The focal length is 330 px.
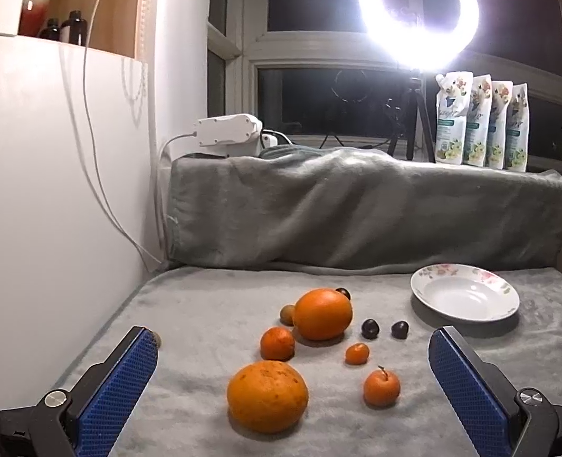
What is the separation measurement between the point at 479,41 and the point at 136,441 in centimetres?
164.8

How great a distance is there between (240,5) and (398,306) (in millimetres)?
1246

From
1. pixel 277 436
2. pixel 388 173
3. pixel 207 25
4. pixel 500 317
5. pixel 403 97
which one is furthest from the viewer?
pixel 207 25

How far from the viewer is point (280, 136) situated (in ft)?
1.933

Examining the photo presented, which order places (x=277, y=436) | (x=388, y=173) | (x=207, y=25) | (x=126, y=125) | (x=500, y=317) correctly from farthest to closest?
(x=207, y=25) → (x=388, y=173) → (x=126, y=125) → (x=500, y=317) → (x=277, y=436)

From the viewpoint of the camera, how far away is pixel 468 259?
1.802ft

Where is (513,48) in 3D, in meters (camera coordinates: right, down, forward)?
(1.053, -0.840, 1.032)

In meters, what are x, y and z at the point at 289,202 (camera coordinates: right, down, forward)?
(0.015, -0.044, 0.544)

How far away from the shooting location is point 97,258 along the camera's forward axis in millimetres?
412

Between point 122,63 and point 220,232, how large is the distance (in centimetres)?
34.6

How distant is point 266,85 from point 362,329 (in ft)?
3.775

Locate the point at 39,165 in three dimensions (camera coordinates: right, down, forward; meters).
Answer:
(-0.274, -0.072, 0.288)

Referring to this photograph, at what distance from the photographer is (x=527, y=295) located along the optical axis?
1.438 ft

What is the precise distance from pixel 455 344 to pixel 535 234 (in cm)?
62.8

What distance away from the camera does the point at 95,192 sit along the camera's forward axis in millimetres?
403

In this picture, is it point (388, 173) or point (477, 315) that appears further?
point (388, 173)

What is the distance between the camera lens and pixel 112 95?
41.9cm

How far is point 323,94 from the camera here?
127.1 centimetres

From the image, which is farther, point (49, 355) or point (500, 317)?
point (500, 317)

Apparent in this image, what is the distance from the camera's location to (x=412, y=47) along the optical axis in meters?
0.537

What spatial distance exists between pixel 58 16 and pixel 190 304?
671mm

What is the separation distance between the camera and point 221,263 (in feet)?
1.926

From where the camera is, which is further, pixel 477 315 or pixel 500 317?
pixel 477 315
